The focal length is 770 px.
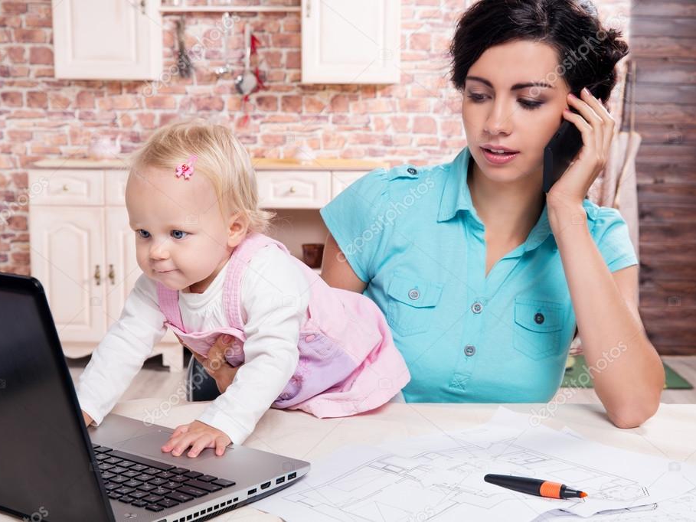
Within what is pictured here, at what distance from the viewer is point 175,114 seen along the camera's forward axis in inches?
164

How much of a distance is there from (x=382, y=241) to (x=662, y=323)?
10.5 ft

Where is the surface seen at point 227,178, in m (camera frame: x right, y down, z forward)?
(-0.20, -0.13, 1.24)

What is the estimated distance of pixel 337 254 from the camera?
155 centimetres

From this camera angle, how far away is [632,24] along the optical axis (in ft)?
13.4

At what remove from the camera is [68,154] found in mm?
4199

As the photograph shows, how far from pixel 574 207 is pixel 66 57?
3.25m

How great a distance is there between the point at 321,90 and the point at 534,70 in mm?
2934

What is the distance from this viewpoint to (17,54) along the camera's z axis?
4.17 m

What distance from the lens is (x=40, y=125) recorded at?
4.21m

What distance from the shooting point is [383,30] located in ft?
12.3

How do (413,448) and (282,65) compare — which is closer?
(413,448)

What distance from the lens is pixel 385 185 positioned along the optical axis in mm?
1541

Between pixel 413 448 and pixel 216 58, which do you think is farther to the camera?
pixel 216 58

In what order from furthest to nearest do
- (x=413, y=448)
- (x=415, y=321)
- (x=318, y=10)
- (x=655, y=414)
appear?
(x=318, y=10), (x=415, y=321), (x=655, y=414), (x=413, y=448)

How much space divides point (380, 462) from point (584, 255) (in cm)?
53

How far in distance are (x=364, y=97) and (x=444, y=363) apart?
2950 mm

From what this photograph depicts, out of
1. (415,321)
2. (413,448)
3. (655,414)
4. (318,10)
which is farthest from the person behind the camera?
(318,10)

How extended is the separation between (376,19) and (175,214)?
2.83m

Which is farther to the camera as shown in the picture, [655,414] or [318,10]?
[318,10]

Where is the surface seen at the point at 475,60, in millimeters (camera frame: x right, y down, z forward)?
(230, -361, 1382)

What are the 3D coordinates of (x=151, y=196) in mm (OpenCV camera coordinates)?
(-294, -97, 1146)

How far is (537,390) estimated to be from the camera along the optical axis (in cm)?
141
